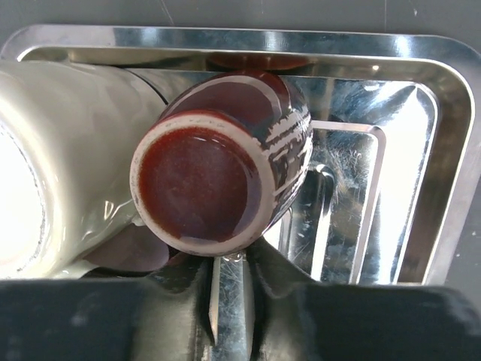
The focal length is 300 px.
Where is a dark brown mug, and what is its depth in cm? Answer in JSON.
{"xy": [217, 180], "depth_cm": 7.7}
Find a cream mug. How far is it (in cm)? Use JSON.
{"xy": [68, 159], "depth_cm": 9.3}
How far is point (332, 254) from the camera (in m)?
0.17
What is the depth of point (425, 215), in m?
0.15
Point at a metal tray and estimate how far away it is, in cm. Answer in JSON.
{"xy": [422, 151], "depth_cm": 14.6}
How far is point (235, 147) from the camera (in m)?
0.07
